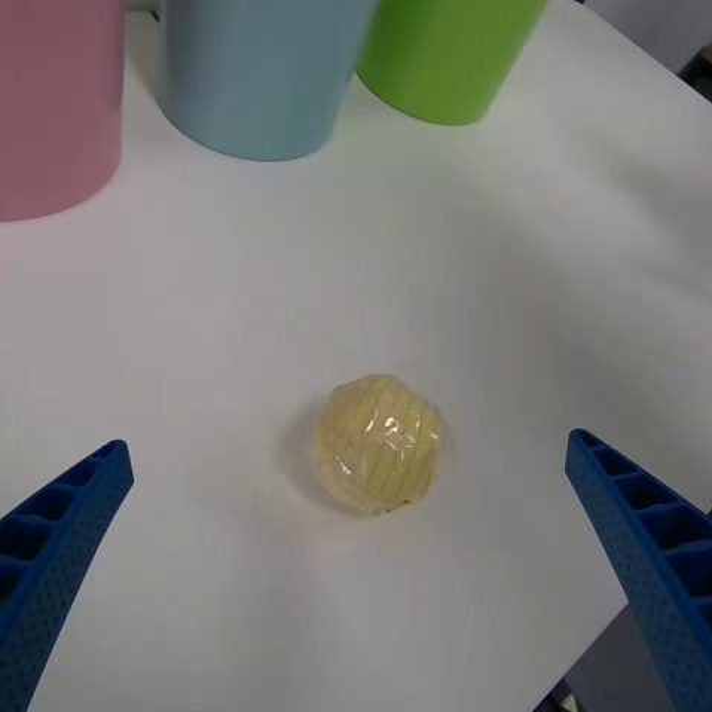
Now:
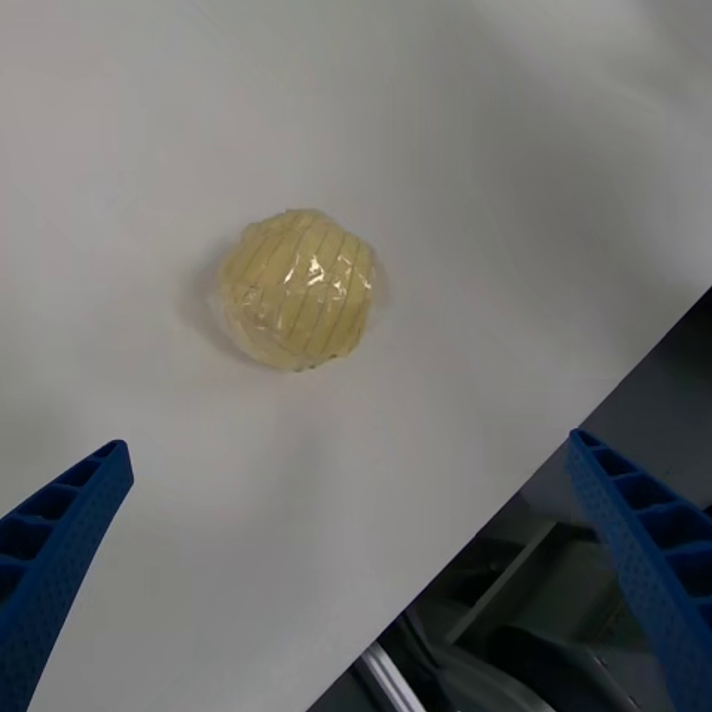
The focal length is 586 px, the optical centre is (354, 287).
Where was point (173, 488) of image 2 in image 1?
[260, 621]
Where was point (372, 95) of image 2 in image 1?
[430, 290]
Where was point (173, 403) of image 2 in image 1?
[263, 542]
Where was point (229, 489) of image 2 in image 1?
[309, 627]
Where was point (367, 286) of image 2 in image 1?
[434, 436]
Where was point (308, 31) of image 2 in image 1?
[378, 242]
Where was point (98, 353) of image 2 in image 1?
[205, 492]
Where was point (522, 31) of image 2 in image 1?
[553, 240]
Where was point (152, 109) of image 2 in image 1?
[257, 299]
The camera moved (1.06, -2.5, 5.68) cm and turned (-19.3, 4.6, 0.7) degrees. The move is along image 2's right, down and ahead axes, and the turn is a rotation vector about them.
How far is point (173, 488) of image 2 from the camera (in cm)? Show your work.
Match in image 1: (260, 621)
Lens distortion: small
With the camera's turn undone = (260, 621) rotated by (19.3, -4.6, -0.7) degrees = (227, 398)
Parallax in y = 398 − 488 = -90 px
Pixels from centre = 398 − 287 = 111 px
Depth = (focal length × move down − pixels from centre × move ahead) / parallax = (586 × (-2.5) − 111 × 5.68) / (-90) = (-1465 − 630.48) / (-90) = -2095.48 / (-90) = 23.3 cm
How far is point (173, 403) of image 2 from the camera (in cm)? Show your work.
Match in image 1: (263, 542)
Lens distortion: small
With the camera's turn undone = (263, 542) rotated by (19.3, -4.6, -0.7) degrees = (225, 333)
Parallax in y = 333 − 403 = -70 px
Pixels from centre = 333 − 287 = 46 px
Depth = (focal length × move down − pixels from centre × move ahead) / parallax = (586 × (-2.5) − 46 × 5.68) / (-70) = (-1465 − 261.28) / (-70) = -1726.28 / (-70) = 24.7 cm
